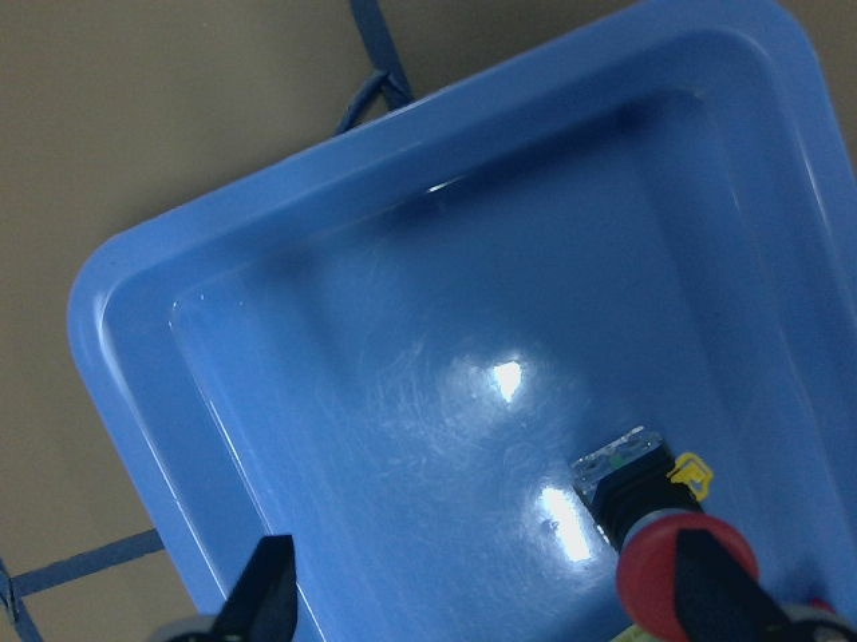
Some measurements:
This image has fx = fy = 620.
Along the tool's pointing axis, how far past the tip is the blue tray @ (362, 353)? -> 8.3 centimetres.
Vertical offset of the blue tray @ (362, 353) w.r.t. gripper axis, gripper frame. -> 3.7 centimetres up.
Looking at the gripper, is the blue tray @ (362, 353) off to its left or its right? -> Left.
